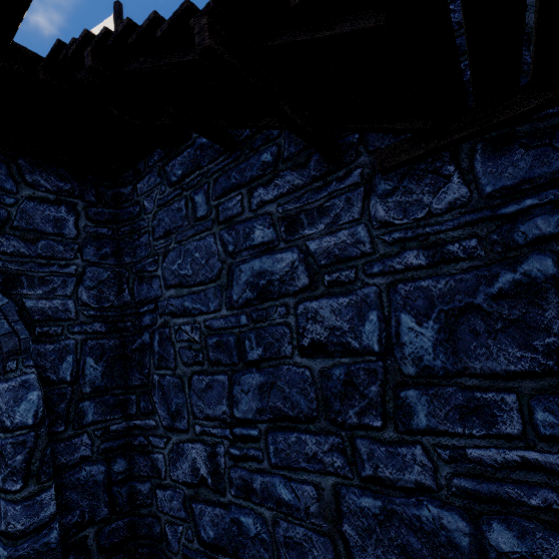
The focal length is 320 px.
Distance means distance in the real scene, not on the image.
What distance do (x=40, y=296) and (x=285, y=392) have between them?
11.8 ft

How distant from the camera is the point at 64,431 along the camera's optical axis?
415cm

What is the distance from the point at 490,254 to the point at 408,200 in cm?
76

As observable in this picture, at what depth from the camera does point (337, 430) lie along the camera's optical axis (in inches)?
117

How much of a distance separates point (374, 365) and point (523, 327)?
3.61 ft

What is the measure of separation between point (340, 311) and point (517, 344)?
52.4 inches

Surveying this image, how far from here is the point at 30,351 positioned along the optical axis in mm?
3972

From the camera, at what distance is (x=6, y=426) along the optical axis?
3.58m

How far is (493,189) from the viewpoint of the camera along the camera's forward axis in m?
2.43

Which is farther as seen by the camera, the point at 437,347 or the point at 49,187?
the point at 49,187

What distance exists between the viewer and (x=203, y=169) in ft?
14.2

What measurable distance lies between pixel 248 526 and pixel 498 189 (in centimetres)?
403

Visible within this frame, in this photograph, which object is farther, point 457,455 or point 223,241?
point 223,241

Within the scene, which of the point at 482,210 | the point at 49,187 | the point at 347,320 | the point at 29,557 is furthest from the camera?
the point at 49,187

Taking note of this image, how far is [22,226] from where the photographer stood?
428 centimetres

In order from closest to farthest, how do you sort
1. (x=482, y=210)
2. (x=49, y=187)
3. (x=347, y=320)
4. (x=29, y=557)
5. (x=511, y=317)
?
(x=511, y=317), (x=482, y=210), (x=347, y=320), (x=29, y=557), (x=49, y=187)

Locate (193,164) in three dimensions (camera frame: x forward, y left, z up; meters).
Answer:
(4.45, 1.20, 1.58)

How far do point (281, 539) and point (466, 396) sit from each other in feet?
7.86

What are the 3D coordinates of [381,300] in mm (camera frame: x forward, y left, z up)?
(2832, -881, -183)

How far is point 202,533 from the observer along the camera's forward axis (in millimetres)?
3842

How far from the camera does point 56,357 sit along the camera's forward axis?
427 centimetres

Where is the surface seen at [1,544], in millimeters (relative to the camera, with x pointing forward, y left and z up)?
(3395, 3127, -2978)

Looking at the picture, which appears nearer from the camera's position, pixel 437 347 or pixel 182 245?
pixel 437 347
